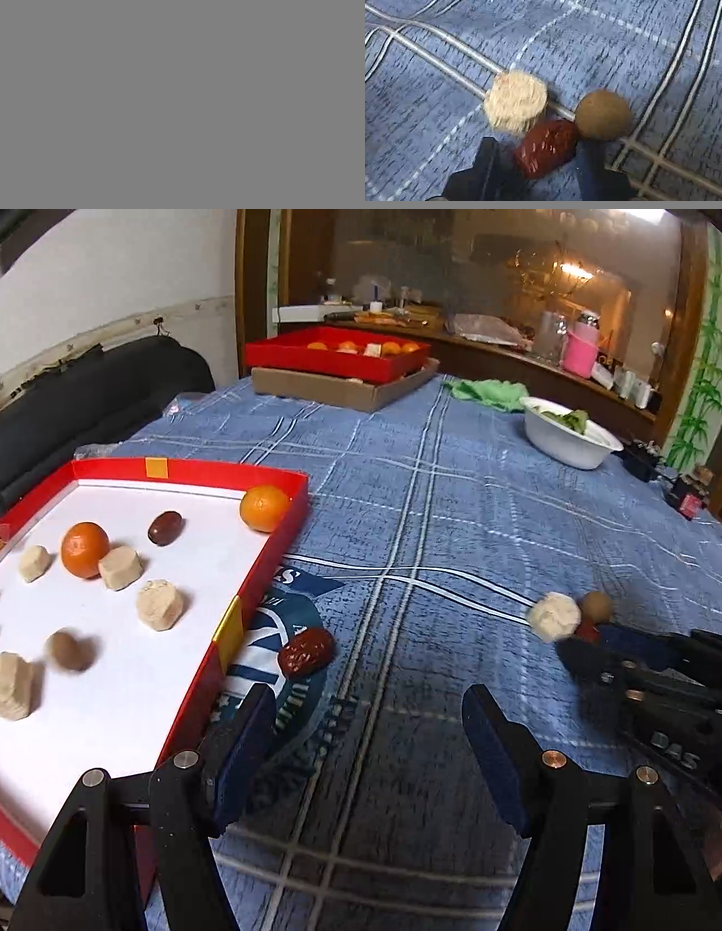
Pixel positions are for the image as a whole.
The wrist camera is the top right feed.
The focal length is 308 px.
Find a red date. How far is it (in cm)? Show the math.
Pixel: (546, 145)
Endpoints: (519, 169), (574, 125)
Apparent size = √((574 - 519)² + (169 - 125)²) = 70 px
Real size ≈ 2.9 cm
Distance = focal length × real size / apparent size = 308 × 2.9 / 70 = 12.8 cm
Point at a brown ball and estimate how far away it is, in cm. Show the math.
Pixel: (602, 114)
Endpoints: (574, 115), (633, 115)
Apparent size = 633 - 574 = 59 px
Real size ≈ 2.5 cm
Distance = focal length × real size / apparent size = 308 × 2.5 / 59 = 13.1 cm
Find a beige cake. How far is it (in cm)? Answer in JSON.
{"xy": [515, 106], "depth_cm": 12.8}
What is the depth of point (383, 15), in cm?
19.8
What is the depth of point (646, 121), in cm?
13.4
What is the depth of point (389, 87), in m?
0.158
